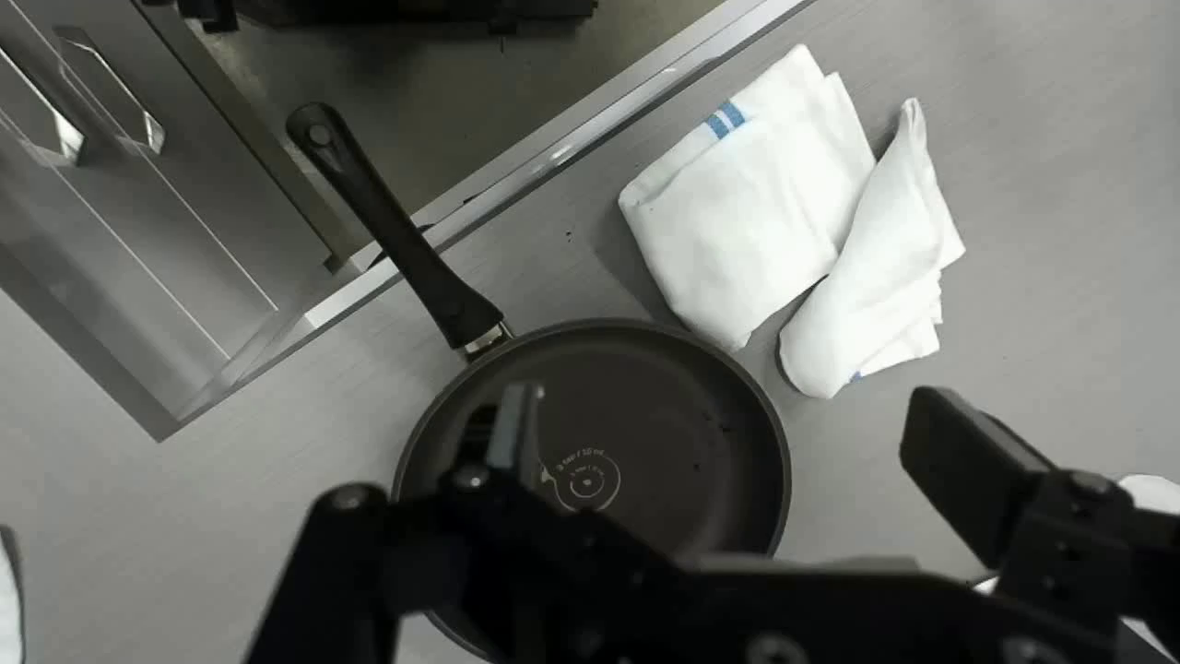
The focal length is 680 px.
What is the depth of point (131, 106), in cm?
90.1
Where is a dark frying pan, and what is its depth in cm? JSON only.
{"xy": [666, 455], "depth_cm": 58.7}
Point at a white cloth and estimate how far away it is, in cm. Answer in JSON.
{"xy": [739, 206], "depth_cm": 52.0}
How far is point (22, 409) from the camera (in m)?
0.511
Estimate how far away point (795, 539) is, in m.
0.644
